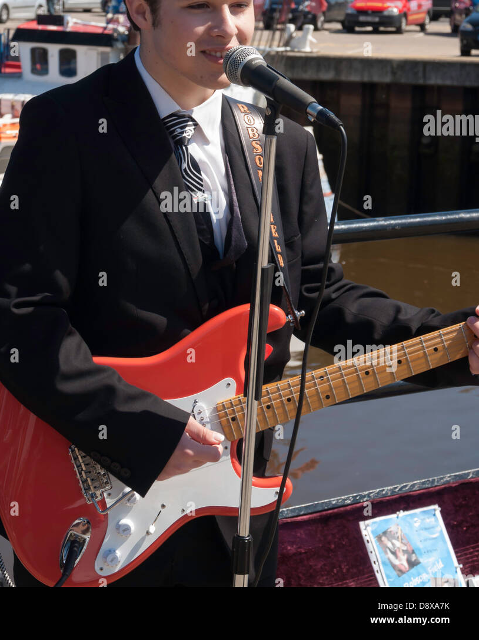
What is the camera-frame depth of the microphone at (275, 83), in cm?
163.1
